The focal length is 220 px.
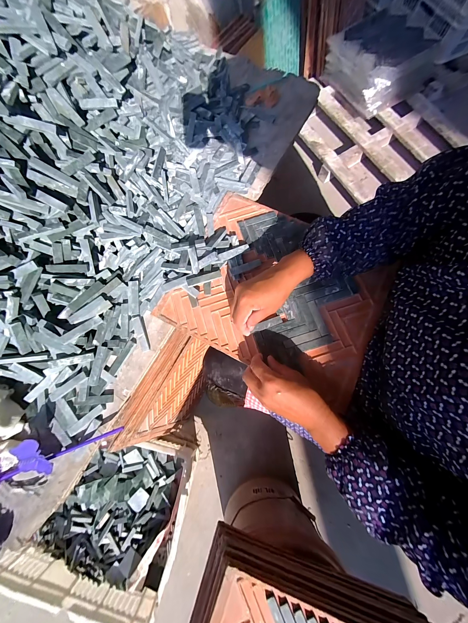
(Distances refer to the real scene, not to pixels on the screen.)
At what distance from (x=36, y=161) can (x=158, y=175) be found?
18.9 cm

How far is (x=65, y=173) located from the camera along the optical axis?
353 millimetres

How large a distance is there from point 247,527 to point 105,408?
0.380 m

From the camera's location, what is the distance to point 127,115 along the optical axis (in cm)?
41.1

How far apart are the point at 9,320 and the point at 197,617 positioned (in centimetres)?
54.8

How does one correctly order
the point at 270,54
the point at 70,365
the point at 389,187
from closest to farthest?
the point at 389,187 → the point at 70,365 → the point at 270,54

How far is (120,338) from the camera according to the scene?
395mm

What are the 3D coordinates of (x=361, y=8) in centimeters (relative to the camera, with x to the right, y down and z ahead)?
(58.1, -137.6, 101.4)

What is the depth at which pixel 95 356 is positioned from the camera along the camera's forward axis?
0.372 metres

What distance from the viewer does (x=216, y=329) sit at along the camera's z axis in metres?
0.398

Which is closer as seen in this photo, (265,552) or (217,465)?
(265,552)

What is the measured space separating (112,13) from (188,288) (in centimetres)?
48.5

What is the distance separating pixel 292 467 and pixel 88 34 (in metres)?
1.128

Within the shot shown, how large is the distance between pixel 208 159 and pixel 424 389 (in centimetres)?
51.2

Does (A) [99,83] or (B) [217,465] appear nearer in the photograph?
(A) [99,83]

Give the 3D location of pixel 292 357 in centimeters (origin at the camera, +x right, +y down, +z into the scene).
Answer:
(9.6, 7.6, 36.8)

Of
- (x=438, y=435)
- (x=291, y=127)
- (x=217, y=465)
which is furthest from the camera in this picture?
(x=217, y=465)

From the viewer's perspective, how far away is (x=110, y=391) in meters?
0.378

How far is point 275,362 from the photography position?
353 millimetres

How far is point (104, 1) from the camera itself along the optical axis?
14.96 inches

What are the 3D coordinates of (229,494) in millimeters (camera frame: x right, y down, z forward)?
(-13, 576, 703)

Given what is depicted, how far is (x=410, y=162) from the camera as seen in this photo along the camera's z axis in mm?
922

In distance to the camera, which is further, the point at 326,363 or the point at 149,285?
the point at 149,285
